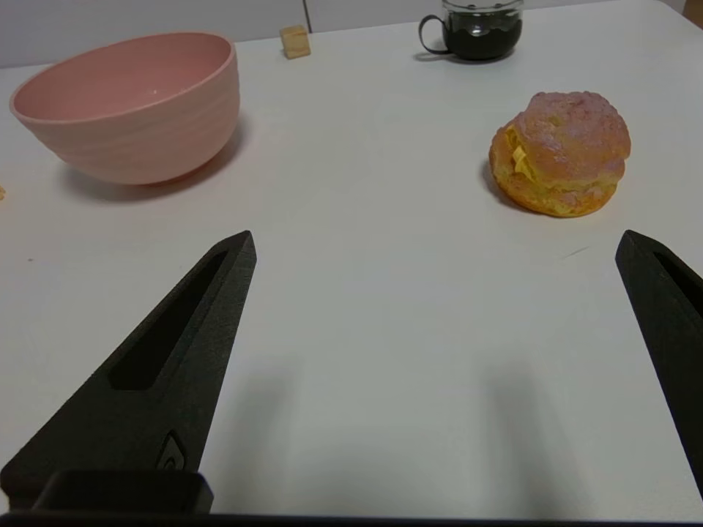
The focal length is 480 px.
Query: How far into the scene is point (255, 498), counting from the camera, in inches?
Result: 7.2
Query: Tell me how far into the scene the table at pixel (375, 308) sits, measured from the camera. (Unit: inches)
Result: 9.6
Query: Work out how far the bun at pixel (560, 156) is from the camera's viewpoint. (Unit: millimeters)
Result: 244
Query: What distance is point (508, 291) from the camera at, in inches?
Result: 9.4
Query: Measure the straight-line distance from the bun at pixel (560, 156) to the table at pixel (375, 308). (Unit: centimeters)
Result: 12.8
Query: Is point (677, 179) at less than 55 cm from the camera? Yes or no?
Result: yes
